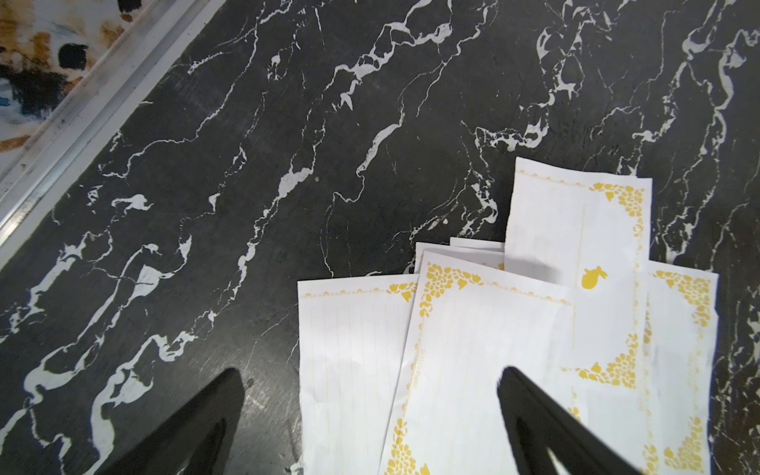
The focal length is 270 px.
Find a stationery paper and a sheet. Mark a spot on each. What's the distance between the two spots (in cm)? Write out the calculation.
Stationery paper: at (352, 312), depth ≈ 18.1 cm
Sheet: at (576, 243), depth ≈ 19.4 cm
Difference in the image plane ≈ 16.9 cm
Depth difference = 19.4 - 18.1 = 1.3 cm
Straight-line distance = sqrt(difference in the image plane^2 + depth difference^2) = sqrt(16.9^2 + 1.3^2) = 16.9 cm
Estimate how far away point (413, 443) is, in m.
0.17
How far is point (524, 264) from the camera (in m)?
0.19
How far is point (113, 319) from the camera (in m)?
0.16
